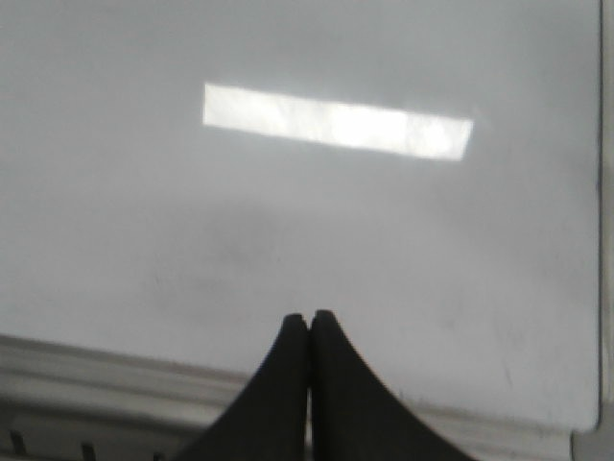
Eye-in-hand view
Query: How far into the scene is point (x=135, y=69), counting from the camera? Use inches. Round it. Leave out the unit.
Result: 8
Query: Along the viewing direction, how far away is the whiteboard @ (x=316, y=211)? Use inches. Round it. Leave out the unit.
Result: 7
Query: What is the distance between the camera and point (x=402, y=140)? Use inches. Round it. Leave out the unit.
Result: 8
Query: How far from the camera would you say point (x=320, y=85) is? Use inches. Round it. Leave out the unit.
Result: 8
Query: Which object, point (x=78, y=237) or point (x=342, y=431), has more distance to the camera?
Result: point (x=78, y=237)
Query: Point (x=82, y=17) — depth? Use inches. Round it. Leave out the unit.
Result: 8
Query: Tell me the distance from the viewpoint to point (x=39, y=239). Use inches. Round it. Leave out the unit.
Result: 7
